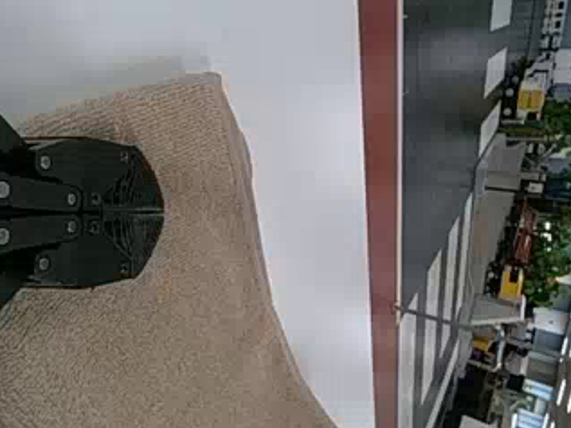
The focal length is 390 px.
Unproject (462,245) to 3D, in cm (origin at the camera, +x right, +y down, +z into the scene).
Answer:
(263.6, 47.1, 575.6)

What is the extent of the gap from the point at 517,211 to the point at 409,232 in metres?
9.762

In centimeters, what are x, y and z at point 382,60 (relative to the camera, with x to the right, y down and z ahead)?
(63.3, -100.2, 251.2)

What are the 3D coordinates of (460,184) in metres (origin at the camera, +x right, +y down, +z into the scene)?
(2.301, -0.392, 5.075)

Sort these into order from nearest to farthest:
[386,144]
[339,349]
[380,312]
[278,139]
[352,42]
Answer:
1. [278,139]
2. [352,42]
3. [339,349]
4. [386,144]
5. [380,312]

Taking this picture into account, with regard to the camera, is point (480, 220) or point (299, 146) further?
point (480, 220)

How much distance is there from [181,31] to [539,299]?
36.703 feet

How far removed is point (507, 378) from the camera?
8371mm

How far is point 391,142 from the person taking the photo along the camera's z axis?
2838mm

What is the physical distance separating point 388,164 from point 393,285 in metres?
1.225

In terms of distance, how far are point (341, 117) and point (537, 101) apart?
863.1 centimetres

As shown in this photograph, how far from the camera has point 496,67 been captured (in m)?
6.189

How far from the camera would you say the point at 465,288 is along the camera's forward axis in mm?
6560

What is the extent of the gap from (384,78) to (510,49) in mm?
6325

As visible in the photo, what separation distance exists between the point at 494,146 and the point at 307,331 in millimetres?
7752

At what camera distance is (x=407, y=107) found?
299.9cm

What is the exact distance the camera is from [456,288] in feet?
19.366

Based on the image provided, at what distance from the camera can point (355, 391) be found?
21.57 inches

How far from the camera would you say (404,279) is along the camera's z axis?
367.0cm

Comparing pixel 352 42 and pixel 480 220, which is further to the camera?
pixel 480 220

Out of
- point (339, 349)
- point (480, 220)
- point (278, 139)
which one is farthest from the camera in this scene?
point (480, 220)

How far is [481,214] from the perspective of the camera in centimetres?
690.3

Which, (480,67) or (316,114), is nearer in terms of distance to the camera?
(316,114)
